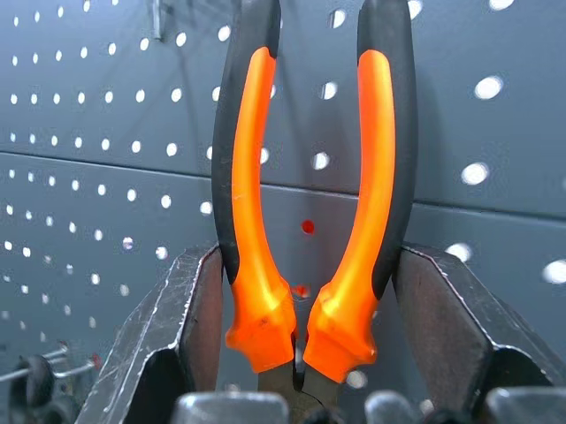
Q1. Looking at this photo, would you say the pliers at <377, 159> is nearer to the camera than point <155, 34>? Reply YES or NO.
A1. YES

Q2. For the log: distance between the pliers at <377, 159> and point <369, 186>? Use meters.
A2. roughly 0.007 meters

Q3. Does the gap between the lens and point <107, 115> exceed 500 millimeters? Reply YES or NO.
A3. NO

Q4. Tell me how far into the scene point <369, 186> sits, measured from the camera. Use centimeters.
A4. roughly 8.6 centimeters

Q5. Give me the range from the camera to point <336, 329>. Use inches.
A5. roughly 3.4 inches

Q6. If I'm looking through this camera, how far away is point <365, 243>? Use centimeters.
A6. roughly 8.6 centimeters

